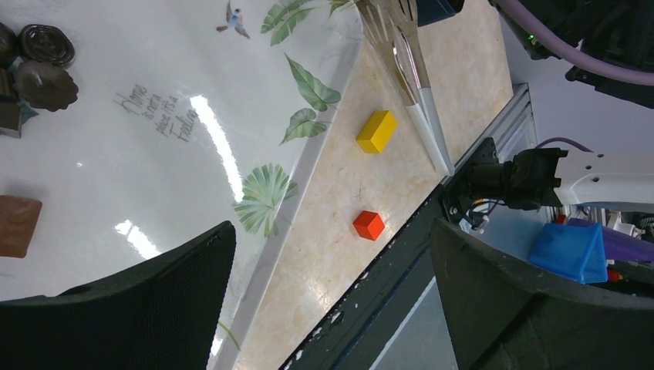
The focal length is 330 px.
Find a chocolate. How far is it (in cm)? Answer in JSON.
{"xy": [44, 42], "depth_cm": 20.1}
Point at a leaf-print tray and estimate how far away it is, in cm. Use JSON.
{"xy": [180, 149], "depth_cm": 27.1}
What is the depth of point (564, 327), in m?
0.062
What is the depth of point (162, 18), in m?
0.255
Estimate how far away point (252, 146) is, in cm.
31.4
